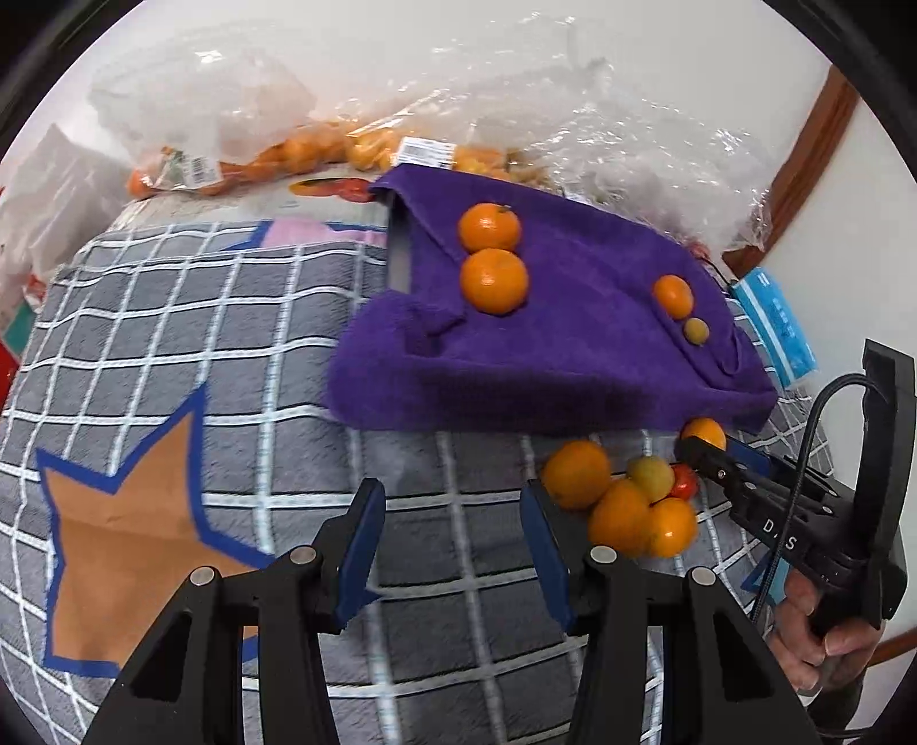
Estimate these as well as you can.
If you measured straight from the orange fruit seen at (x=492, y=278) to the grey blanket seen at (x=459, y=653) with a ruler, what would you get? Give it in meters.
0.183 meters

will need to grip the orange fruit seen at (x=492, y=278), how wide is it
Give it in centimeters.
4.0 centimeters

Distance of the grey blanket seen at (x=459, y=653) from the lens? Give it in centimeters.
11.1 centimeters

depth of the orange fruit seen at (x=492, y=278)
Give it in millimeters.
188 millimeters

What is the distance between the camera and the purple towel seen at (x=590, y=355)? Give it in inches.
8.4 inches

